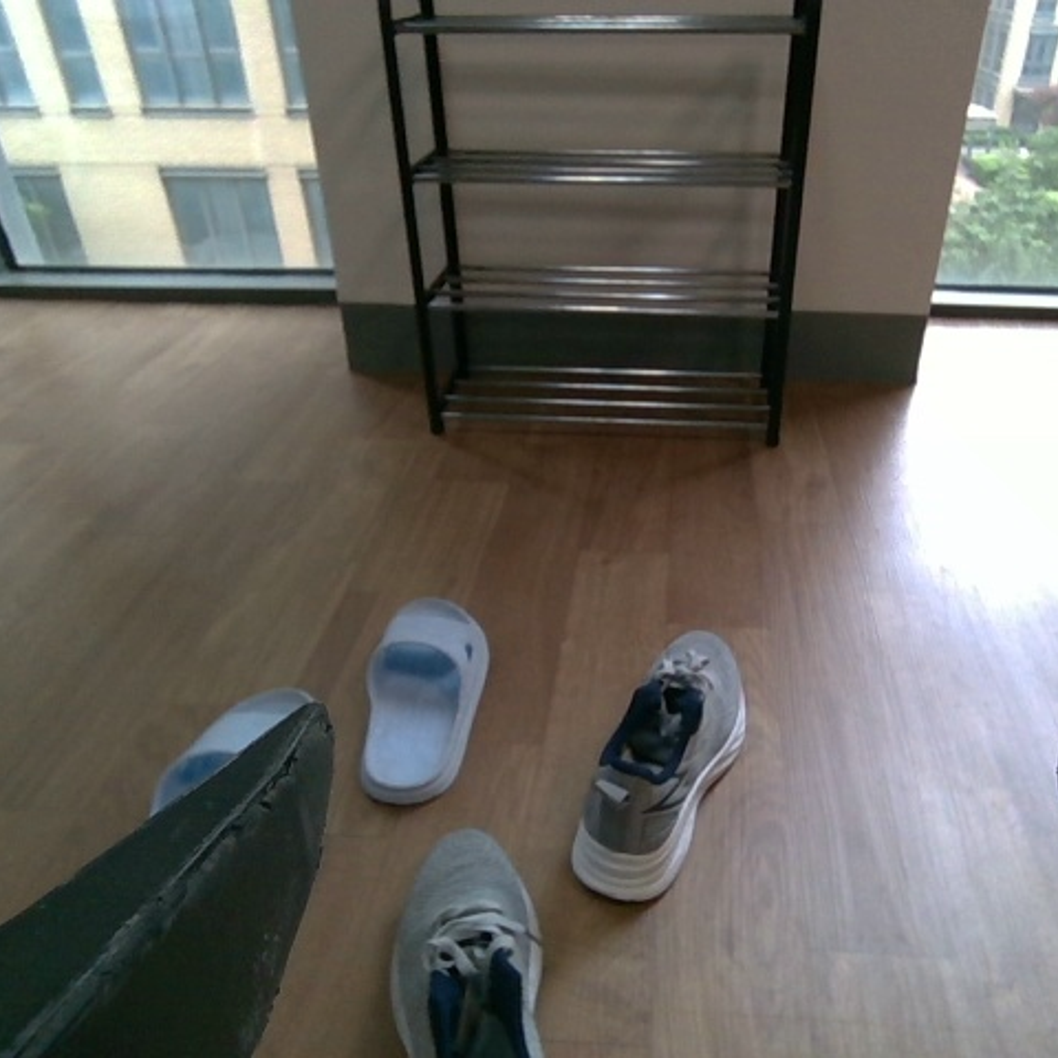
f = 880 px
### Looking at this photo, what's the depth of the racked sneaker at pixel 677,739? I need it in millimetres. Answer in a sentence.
The camera sees the racked sneaker at pixel 677,739 at a depth of 665 millimetres.

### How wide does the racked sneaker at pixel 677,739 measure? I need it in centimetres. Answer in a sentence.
The racked sneaker at pixel 677,739 is roughly 8.4 centimetres across.

